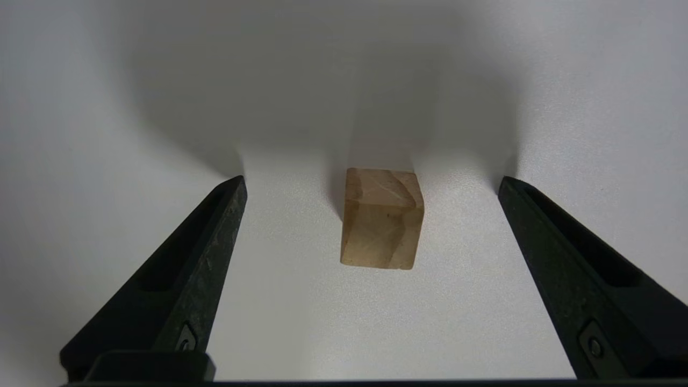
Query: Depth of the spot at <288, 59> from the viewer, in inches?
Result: 4.5 in.
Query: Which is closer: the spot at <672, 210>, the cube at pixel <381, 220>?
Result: The cube at pixel <381, 220>.
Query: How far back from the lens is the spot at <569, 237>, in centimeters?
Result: 9.1 cm.
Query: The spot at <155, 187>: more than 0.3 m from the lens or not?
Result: No.
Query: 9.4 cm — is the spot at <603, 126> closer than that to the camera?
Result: No.
